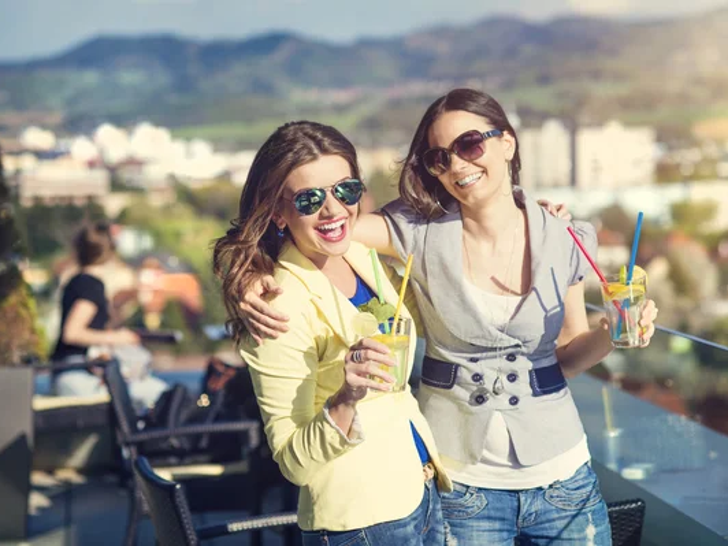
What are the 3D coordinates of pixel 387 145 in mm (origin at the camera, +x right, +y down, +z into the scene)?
(511, -2715, 23423)

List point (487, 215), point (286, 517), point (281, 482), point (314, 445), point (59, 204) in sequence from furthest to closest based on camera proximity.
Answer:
point (59, 204)
point (281, 482)
point (286, 517)
point (487, 215)
point (314, 445)

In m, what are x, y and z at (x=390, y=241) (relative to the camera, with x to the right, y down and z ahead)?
(0.05, -0.05, 1.88)

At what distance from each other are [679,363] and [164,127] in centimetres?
1856

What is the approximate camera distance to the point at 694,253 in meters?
33.9

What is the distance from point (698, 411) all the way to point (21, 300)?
115 inches

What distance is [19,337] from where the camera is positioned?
4.34m

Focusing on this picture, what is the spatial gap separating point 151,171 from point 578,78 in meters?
16.4

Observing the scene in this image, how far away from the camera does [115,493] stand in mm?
4404

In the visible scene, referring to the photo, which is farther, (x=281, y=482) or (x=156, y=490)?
(x=281, y=482)

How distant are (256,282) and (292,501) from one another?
1.79 meters

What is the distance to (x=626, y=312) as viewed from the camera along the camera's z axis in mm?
1719

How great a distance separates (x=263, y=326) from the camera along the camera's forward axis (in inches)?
62.3

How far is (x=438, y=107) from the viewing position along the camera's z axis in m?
1.85

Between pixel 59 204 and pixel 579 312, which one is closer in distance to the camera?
pixel 579 312

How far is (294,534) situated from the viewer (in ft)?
9.52

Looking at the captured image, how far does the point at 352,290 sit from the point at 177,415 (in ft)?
6.14

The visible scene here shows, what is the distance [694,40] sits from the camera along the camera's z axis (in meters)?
34.4

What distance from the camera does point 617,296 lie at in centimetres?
172

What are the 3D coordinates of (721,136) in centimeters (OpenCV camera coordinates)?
(1121, -429, 3443)

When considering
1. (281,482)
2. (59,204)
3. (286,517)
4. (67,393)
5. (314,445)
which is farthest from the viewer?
(59,204)

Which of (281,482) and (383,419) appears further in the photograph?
(281,482)

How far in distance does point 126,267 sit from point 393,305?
17223 millimetres
